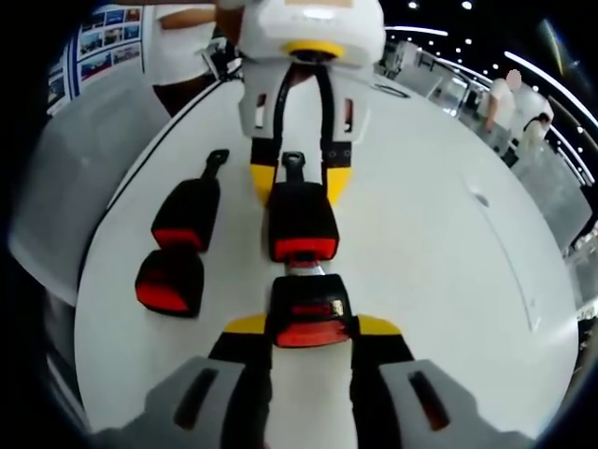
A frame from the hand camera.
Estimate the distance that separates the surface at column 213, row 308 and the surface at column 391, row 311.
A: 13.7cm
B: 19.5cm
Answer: A
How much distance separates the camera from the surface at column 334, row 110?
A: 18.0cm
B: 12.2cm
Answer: B
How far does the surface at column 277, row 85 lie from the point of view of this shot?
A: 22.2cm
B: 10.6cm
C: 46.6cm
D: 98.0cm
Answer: B
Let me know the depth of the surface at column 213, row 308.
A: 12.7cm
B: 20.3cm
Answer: A
